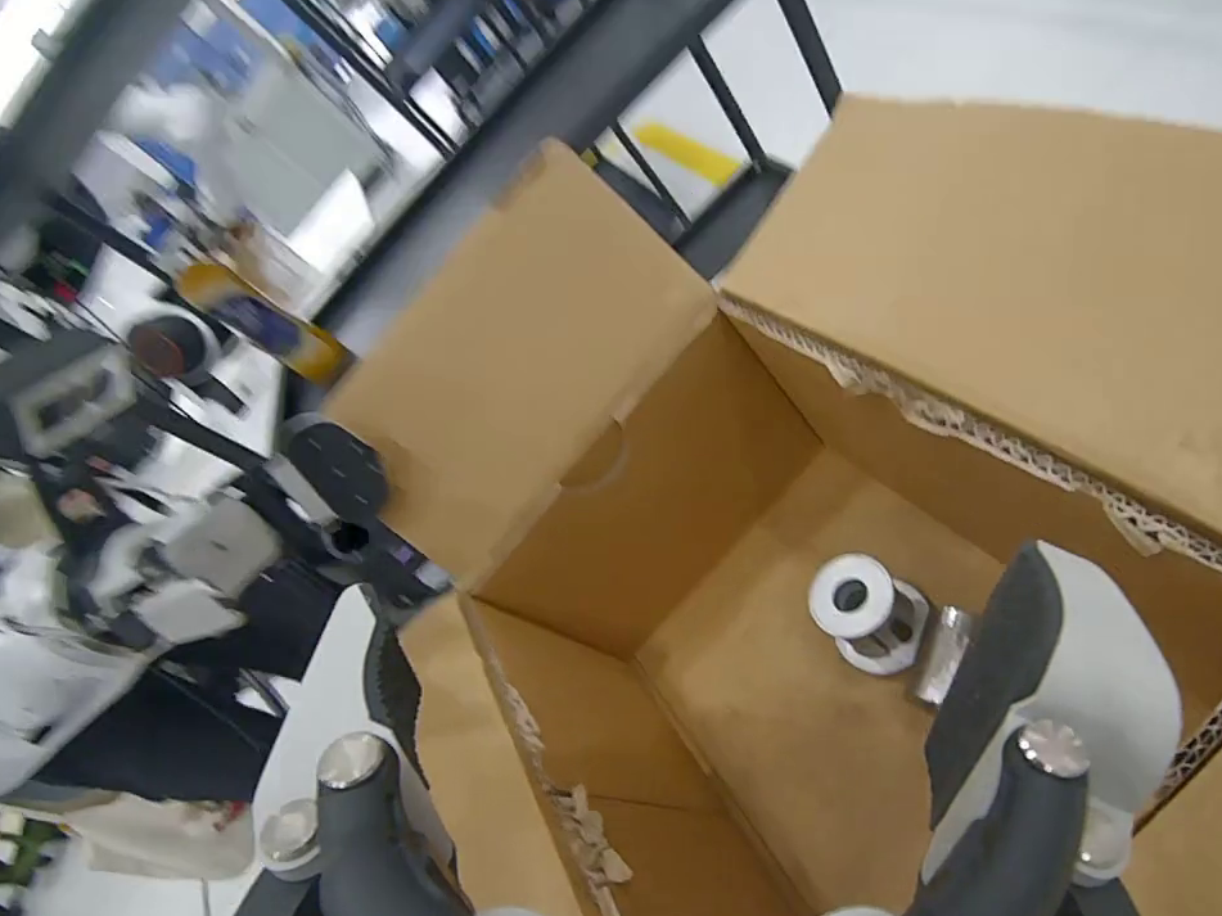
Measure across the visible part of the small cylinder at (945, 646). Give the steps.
Actual size ≈ 5.3 cm
Opposite edges: (923, 702), (960, 609)
Apparent size = √((960 - 923)² + (702 - 609)²) = 100 px
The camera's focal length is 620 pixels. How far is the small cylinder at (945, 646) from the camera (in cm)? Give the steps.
Distance = focal length × actual size / apparent size = 620 × 5.3 / 100 = 32.9 cm
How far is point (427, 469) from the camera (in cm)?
35.0
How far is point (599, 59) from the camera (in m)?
0.702
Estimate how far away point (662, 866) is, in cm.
27.7
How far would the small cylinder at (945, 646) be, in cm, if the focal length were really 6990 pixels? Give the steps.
Distance = focal length × actual size / apparent size = 6990 × 5.3 / 100 = 370.5 cm
